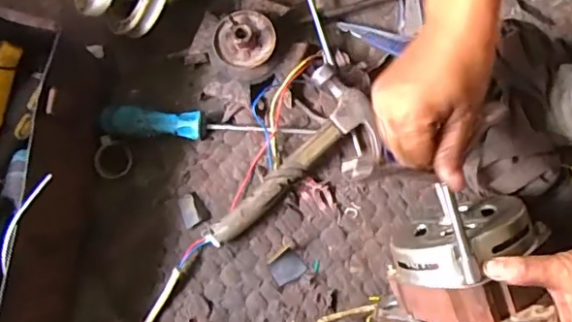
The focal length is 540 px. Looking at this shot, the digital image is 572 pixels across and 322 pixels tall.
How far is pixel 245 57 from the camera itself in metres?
0.534

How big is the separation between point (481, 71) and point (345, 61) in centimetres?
20.9

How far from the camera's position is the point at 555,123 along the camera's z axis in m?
0.493

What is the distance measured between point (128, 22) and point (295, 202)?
0.241 meters

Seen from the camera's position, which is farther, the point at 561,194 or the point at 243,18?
the point at 243,18

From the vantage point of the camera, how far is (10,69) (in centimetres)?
47.8

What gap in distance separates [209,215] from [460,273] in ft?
0.820

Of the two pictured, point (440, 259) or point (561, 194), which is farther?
point (561, 194)

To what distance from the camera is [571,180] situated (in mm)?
483

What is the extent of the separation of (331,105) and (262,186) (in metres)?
0.114

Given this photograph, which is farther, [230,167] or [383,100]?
[230,167]

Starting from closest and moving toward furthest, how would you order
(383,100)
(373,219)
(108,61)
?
(383,100) → (373,219) → (108,61)

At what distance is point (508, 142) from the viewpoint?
1.530ft

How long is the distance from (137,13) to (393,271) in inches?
13.21

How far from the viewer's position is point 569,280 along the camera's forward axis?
373 millimetres

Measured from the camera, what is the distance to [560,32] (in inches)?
23.18

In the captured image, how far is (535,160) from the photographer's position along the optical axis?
0.470 metres

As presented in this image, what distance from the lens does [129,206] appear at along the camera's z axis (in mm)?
570

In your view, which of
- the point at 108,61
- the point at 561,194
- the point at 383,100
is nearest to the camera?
the point at 383,100

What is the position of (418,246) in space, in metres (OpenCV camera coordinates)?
(0.103, 0.067, 0.423)

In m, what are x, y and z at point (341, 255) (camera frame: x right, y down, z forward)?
(0.055, 0.093, 0.533)

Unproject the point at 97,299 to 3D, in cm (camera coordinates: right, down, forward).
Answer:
(-19.0, 13.9, 54.7)

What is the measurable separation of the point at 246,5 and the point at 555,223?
1.188 ft
